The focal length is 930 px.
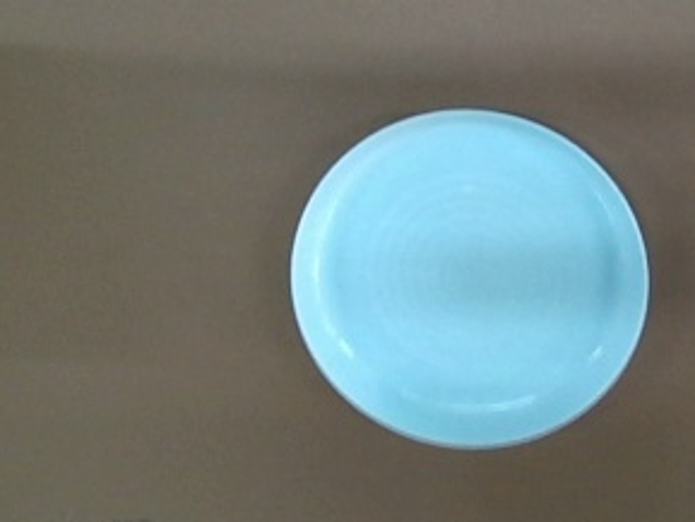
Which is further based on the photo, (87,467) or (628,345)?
(87,467)

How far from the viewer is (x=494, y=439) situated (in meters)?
0.506

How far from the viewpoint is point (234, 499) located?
57.8 cm

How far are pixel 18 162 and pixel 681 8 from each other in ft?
1.184

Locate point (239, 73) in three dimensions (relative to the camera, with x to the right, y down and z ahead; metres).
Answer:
(-0.055, -0.098, 0.494)

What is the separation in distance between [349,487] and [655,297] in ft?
0.694

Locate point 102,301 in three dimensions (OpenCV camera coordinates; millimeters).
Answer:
(-135, 22, 553)

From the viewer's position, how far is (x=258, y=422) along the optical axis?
55.9 centimetres

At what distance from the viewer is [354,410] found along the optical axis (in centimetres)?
54.5

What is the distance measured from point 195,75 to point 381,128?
0.101 metres

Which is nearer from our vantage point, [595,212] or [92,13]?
[595,212]

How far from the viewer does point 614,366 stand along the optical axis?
481 mm

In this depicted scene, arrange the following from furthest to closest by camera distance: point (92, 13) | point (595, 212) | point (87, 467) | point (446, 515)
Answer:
point (87, 467)
point (446, 515)
point (92, 13)
point (595, 212)

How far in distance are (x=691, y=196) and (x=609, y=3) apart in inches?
4.28

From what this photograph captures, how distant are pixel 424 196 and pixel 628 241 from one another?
10.8 cm

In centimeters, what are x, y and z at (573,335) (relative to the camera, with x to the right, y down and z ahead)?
(12.1, 4.0, 48.8)

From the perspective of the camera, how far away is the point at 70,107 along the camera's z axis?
51.9 centimetres

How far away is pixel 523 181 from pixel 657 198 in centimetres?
7.2

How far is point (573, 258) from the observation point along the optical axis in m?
0.476

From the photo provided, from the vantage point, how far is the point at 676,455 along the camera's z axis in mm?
512

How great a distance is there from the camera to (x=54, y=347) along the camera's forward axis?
0.568 meters

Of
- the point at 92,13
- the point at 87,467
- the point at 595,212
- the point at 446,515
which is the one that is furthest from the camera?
the point at 87,467
